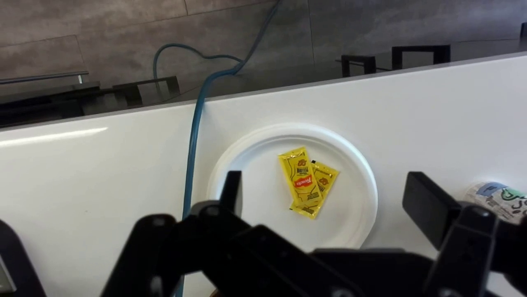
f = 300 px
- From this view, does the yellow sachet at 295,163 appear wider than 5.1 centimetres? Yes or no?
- no
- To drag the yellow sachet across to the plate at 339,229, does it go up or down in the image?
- down
